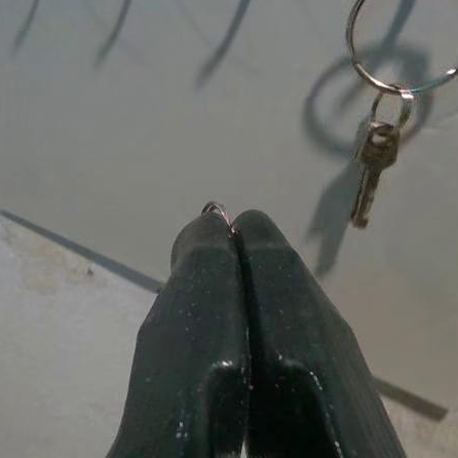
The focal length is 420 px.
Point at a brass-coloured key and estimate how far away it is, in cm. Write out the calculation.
Pixel: (376, 154)
Endpoints: (351, 212), (390, 124)
Apparent size = sqrt((390 - 351)^2 + (212 - 124)^2) = 96 px
Actual size ≈ 3.7 cm
Depth = focal length * actual size / apparent size = 420 * 3.7 / 96 = 16.2 cm
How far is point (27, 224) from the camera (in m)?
0.284
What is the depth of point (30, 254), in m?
0.290
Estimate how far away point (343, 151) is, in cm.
16.6
